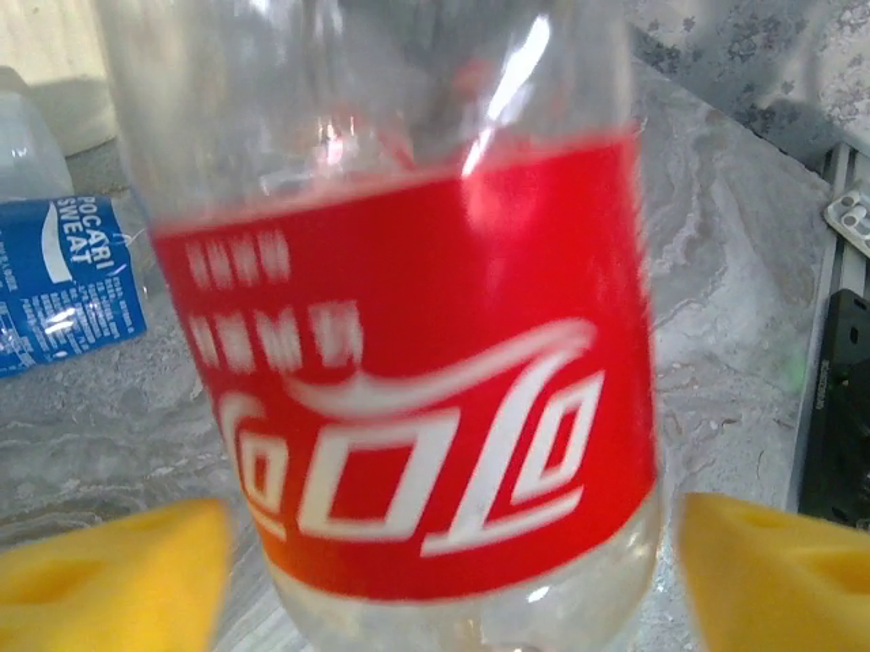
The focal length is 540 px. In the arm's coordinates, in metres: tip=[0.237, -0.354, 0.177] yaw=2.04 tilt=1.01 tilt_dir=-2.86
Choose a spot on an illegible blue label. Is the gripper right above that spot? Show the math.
Illegible blue label: at (68, 284)
Going straight down, the gripper lands at: (345, 592)
Offset right in the picture ≈ -0.119 m
Offset up in the picture ≈ 0.096 m
Picture right, in the arm's axes = (cos(yaw), sin(yaw)) = (cos(2.04), sin(2.04)) = (-0.452, 0.892)
Picture up, in the arm's axes = (-sin(yaw), cos(yaw)) = (-0.892, -0.452)
Move = offset right · picture right + offset up · picture up = -0.119 · (-0.452, 0.892) + 0.096 · (-0.892, -0.452) = (-0.032, -0.150) m
New position = tip + move = (0.237, -0.354) + (-0.032, -0.150) = (0.205, -0.504) m
Length of the move = √((-0.032)² + (-0.150)²) = 0.153 m
Lined up (within 0.02 m)? 0.153 ≥ 0.02, so no
